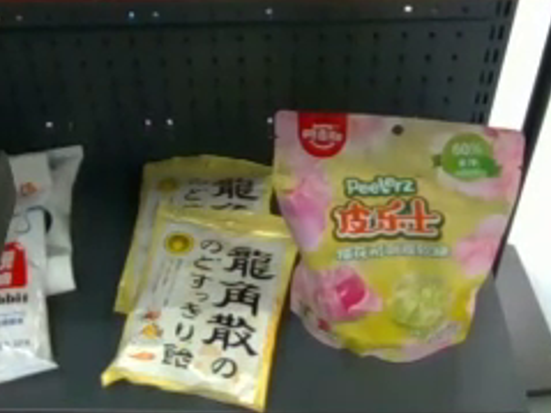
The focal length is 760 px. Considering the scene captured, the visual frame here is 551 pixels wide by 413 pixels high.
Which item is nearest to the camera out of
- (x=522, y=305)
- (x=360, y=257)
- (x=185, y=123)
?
(x=360, y=257)

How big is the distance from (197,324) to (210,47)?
0.835 ft

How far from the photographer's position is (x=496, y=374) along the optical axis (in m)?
0.614

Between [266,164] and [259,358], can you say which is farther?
[266,164]

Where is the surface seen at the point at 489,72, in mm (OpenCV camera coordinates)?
(204, -126, 729)

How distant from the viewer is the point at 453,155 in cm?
51.6

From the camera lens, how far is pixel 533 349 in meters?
1.196

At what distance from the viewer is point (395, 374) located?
2.000ft

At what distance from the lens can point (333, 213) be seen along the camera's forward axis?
1.823 feet

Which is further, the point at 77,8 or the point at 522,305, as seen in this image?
the point at 522,305

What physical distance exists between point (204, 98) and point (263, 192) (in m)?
0.109

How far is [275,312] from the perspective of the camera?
63.3 cm

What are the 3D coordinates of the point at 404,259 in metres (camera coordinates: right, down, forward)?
(0.095, 0.040, 0.562)

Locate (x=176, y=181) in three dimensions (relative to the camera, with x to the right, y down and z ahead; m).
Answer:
(-0.097, -0.024, 0.746)

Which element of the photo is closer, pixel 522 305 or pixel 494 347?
pixel 494 347

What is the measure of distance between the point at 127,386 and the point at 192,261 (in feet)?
0.402

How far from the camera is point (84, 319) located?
25.26 inches

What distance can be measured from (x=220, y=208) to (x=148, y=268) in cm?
9.9

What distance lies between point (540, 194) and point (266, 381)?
1.010 metres

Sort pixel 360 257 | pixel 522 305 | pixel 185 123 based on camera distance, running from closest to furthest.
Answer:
pixel 360 257
pixel 185 123
pixel 522 305

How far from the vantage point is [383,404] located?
1.942 ft

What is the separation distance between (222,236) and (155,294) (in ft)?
0.287

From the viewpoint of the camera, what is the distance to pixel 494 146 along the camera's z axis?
1.674ft
